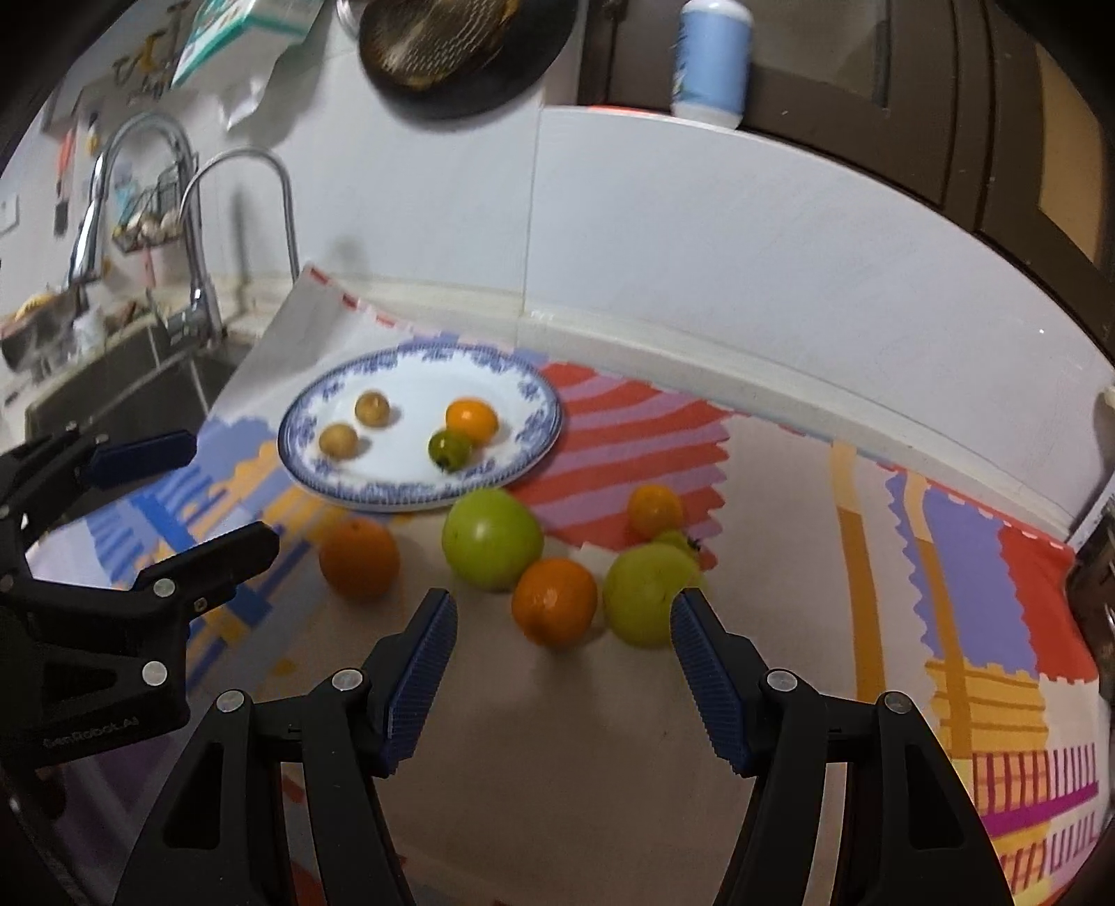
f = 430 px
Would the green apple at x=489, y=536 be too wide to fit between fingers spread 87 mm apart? no
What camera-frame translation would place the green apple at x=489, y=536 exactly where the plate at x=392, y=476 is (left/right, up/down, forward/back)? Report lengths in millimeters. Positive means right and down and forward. [-77, -27, +72]
